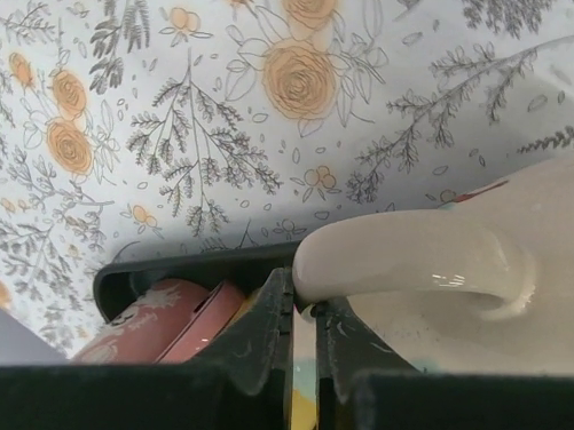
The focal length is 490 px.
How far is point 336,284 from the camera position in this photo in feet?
0.379

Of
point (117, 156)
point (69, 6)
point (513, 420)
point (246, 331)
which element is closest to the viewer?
point (513, 420)

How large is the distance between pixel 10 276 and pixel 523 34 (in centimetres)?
45.4

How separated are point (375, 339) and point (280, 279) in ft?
0.145

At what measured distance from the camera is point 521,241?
0.398 ft

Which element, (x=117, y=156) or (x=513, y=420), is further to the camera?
(x=117, y=156)

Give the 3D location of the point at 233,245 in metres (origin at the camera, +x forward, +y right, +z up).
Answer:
(0.316, -0.034, -0.019)

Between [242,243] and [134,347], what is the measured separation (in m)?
0.088

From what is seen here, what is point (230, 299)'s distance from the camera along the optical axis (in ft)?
0.980

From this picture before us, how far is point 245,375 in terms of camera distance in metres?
0.071

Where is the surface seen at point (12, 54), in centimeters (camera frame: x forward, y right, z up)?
(32.2, -17.5, 10.3)

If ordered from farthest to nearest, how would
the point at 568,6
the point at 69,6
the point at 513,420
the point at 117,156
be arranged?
the point at 117,156, the point at 69,6, the point at 568,6, the point at 513,420

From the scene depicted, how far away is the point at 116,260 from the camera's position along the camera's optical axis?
376 mm

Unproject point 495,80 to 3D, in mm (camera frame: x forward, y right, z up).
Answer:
(203, 88, 57)

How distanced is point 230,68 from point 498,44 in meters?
0.130

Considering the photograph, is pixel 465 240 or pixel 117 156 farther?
pixel 117 156

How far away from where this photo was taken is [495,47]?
0.198 metres

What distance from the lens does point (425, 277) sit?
0.360ft

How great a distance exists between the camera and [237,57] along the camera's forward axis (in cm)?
25.2

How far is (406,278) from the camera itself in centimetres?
11.0

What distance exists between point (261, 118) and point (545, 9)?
14.0cm

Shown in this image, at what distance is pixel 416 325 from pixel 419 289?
3.2 cm

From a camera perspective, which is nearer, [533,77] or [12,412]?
[12,412]
